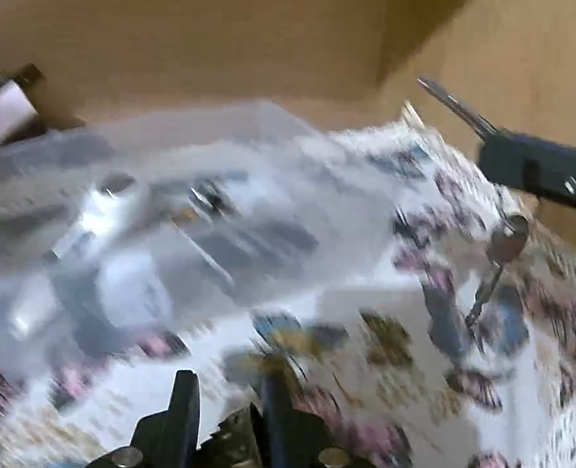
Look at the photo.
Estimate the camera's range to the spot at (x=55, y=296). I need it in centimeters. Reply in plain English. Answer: The distance between the lens and the spot at (x=55, y=296) is 15.0 centimeters.
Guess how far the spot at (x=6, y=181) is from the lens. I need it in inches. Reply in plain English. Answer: The estimated depth of the spot at (x=6, y=181) from the camera is 9.7 inches.
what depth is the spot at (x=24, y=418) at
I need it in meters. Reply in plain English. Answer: The distance from the camera to the spot at (x=24, y=418) is 0.148 meters.
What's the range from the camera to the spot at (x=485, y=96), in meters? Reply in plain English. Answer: From the viewpoint of this photo, the spot at (x=485, y=96) is 0.383 meters away.
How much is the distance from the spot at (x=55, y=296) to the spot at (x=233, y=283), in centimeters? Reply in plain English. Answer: The distance of the spot at (x=55, y=296) from the spot at (x=233, y=283) is about 9.8 centimeters.
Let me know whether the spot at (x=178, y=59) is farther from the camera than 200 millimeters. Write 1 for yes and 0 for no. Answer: 1
